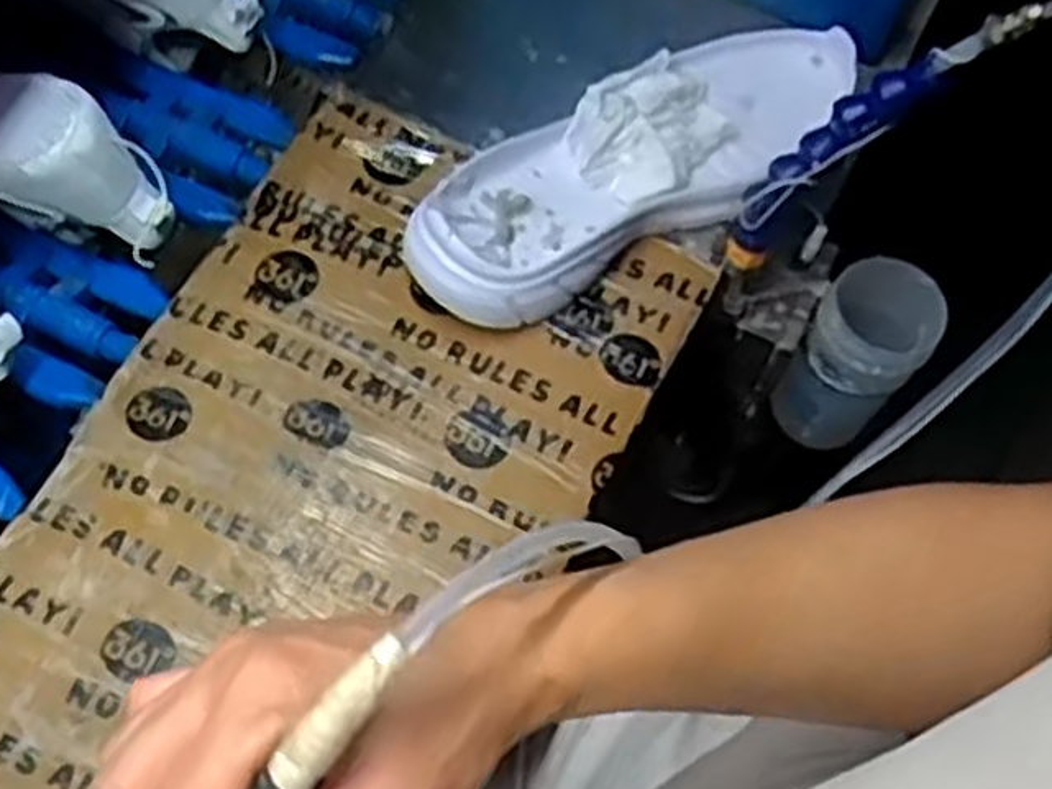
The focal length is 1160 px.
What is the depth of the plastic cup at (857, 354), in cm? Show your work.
Edges: (925, 272), (778, 429)
Real span ≈ 14.0 cm
Span in pixels = √((925 − 778)² + (429 − 272)²) = 215 px
Depth = focal length × real span ÷ span in pixels = 1160 × 14.0 ÷ 215 = 75.5 cm
